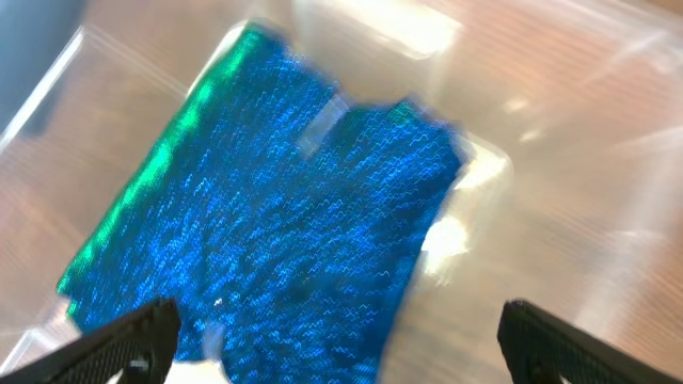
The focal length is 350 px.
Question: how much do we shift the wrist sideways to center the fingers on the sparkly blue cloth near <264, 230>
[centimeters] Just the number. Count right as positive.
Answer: -4.9

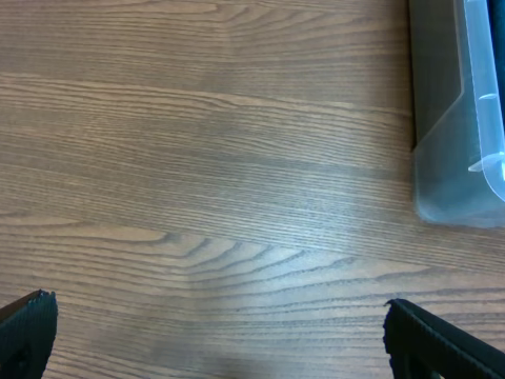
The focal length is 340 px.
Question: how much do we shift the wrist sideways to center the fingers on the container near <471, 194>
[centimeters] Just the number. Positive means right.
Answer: 18.4

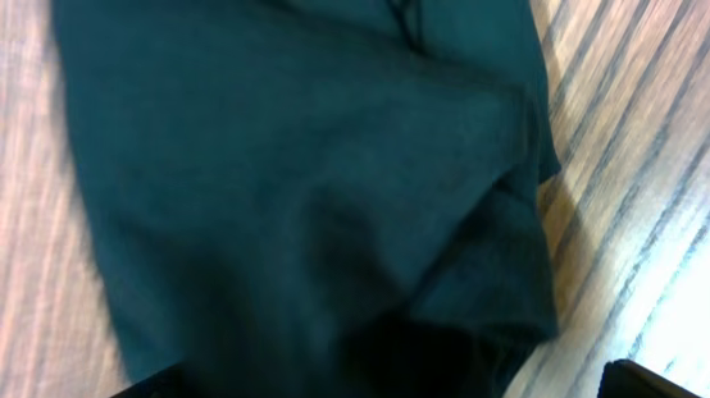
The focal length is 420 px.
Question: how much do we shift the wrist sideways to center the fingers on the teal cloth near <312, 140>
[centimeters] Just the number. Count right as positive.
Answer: -2.8

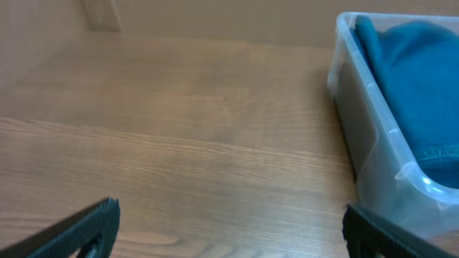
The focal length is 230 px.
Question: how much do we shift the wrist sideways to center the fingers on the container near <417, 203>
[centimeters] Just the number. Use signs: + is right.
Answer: 18.0

